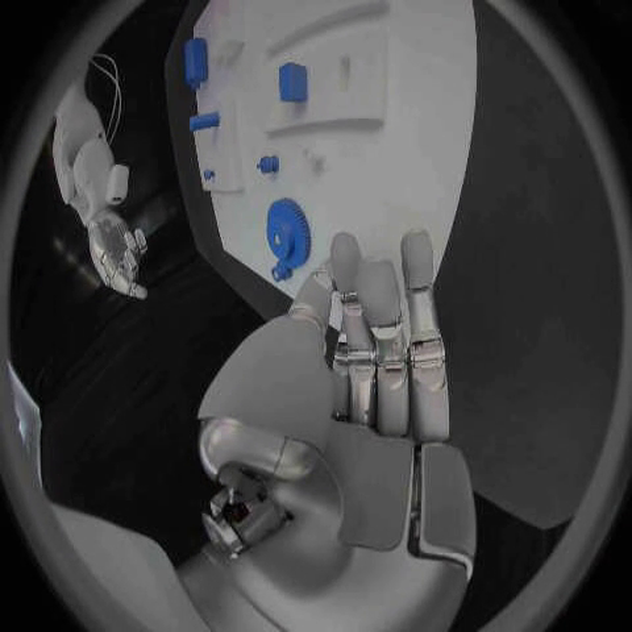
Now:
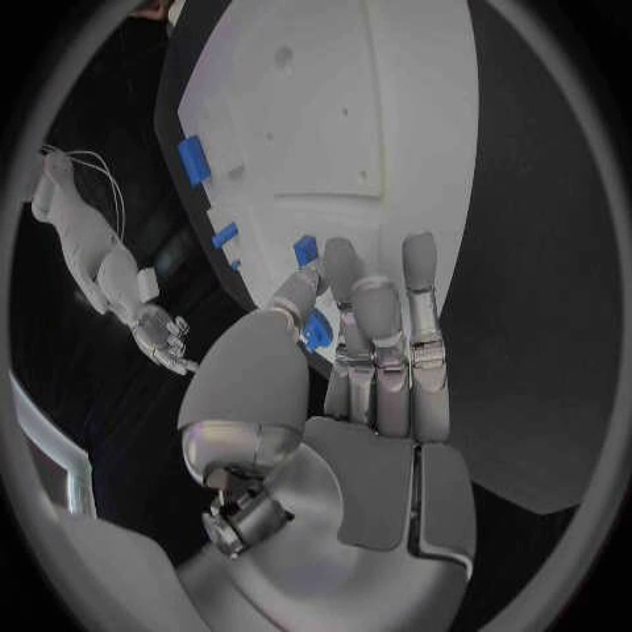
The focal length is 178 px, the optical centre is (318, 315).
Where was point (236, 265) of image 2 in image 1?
[208, 176]
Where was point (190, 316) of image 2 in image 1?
[155, 289]
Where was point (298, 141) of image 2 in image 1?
out of view
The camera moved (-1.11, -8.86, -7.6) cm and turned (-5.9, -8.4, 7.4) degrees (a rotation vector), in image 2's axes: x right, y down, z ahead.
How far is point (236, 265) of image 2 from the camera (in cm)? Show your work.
In image 1: (208, 176)
Lens distortion: too large to triangulate
Depth by eye ≈ 27.6 cm
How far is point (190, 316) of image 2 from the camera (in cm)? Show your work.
In image 1: (155, 289)
Lens distortion: too large to triangulate
Depth by eye ≈ 87.5 cm
